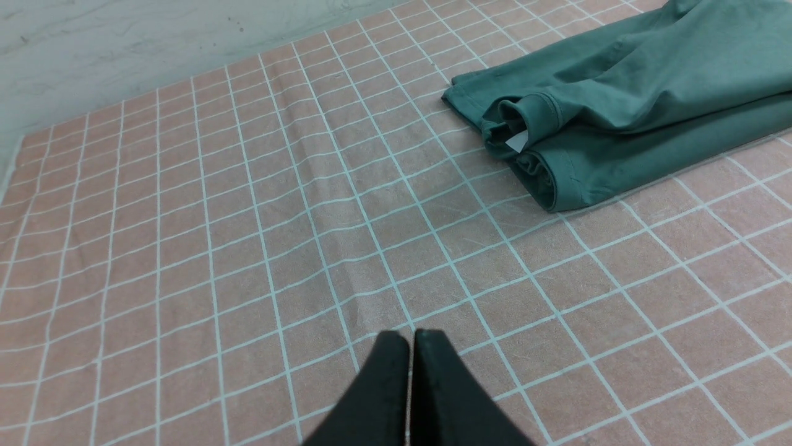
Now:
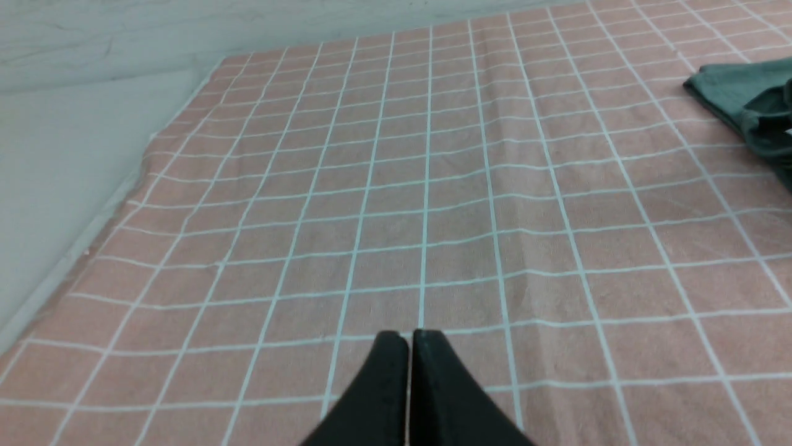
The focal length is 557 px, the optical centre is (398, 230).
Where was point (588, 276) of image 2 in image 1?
[398, 286]
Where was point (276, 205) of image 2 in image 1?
[131, 290]
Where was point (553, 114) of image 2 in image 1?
[349, 144]
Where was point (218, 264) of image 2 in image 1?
[94, 361]
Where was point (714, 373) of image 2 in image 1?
[487, 338]
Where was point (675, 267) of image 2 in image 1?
[455, 263]
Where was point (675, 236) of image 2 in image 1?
[452, 237]
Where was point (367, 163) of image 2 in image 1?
[203, 226]
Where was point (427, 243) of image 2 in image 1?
[274, 290]
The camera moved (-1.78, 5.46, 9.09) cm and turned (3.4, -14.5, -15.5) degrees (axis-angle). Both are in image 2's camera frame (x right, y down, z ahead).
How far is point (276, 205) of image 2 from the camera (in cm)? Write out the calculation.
In image 1: (131, 290)
Lens distortion: small
With the camera's turn undone = (131, 290) rotated by (-3.4, 14.5, 15.5) degrees = (277, 267)
Shift in y = 267 - 205 = 62 px
Pixels from centre = 267 - 230 = 37 px
Depth = (focal length * move down - pixels from centre * move ahead) / shift = (557 * 5.46 - 37 * 9.09) / 62 = (3041.22 - 336.33) / 62 = 2704.89 / 62 = 43.6 cm
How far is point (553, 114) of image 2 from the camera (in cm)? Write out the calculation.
In image 1: (349, 144)
Lens distortion: small
With the camera's turn undone = (349, 144) rotated by (-3.4, 14.5, 15.5) degrees = (510, 185)
Shift in y = 185 - 114 = 71 px
Pixels from centre = 185 - 230 = -45 px
Depth = (focal length * move down - pixels from centre * move ahead) / shift = (557 * 5.46 - (-45) * 9.09) / 71 = (3041.22 - (-409.05)) / 71 = 3450.27 / 71 = 48.6 cm
